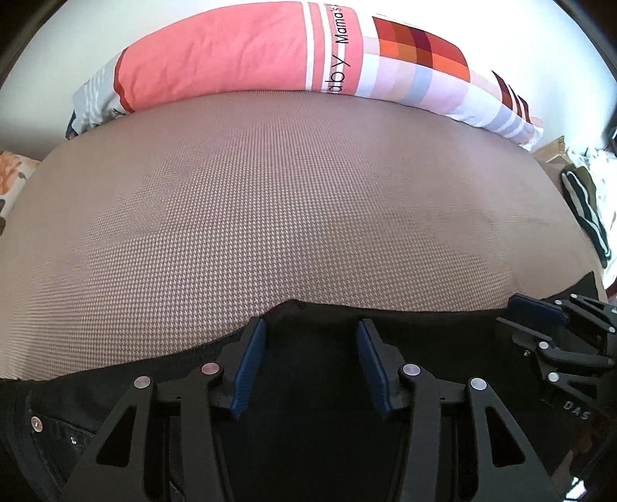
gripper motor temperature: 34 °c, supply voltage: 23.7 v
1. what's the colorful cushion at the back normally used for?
resting or leaning on
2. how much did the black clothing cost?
can't tell from the photo
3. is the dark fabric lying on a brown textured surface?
yes, the dark fabric is on a brown textured surface.
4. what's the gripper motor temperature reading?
34 °c
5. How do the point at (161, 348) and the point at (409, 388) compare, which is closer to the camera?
the point at (409, 388)
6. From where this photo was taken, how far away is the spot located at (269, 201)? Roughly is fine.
171 mm
